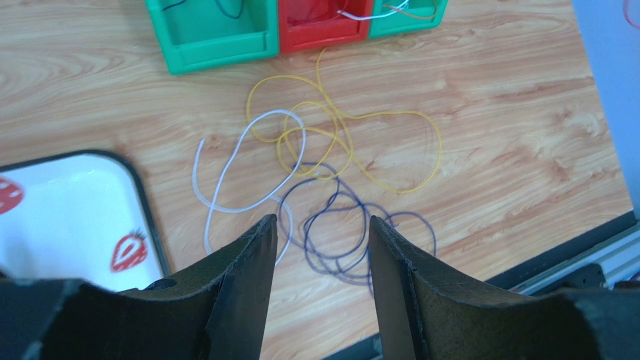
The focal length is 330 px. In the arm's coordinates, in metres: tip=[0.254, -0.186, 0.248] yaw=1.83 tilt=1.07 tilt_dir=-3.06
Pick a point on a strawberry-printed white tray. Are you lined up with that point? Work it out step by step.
Strawberry-printed white tray: at (78, 233)
Spot straight below the gripper: (259, 230)
Gap right in the image ~ -0.174 m
Gap up in the image ~ -0.006 m
Image right, in the arm's axes = (cos(yaw), sin(yaw)) = (cos(1.83), sin(1.83)) = (-0.256, 0.967)
Image up, in the arm's axes = (-sin(yaw), cos(yaw)) = (-0.967, -0.256)
Move = gap right * image right + gap up * image up = -0.174 * (-0.256, 0.967) + (-0.006) * (-0.967, -0.256) = (0.050, -0.167) m
Target = tip + move = (0.254, -0.186) + (0.050, -0.167) = (0.304, -0.353) m
Distance to move = sqrt(0.050**2 + (-0.167)**2) = 0.174 m
Lined up (within 0.02 m)? 0.174 >= 0.02, so no
